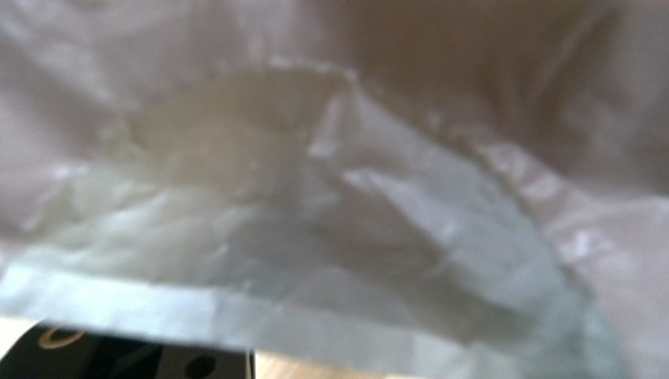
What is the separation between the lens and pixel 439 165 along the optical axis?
0.173 m

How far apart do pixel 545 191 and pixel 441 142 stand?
0.055 m

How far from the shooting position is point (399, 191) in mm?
173

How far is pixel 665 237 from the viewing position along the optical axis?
0.506 feet

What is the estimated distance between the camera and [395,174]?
0.173 metres

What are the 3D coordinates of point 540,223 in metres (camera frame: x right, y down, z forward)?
(0.101, 0.016, 0.167)

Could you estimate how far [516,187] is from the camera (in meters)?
0.169

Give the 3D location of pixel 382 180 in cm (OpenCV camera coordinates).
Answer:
(2.4, -0.5, 17.3)

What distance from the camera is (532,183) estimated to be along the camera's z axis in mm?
168

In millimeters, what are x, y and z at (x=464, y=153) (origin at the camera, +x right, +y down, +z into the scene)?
(66, -18, 173)

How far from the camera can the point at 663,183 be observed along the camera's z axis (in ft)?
0.501

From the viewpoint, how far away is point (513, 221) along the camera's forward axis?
0.169 metres

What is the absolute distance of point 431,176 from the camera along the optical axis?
0.567ft
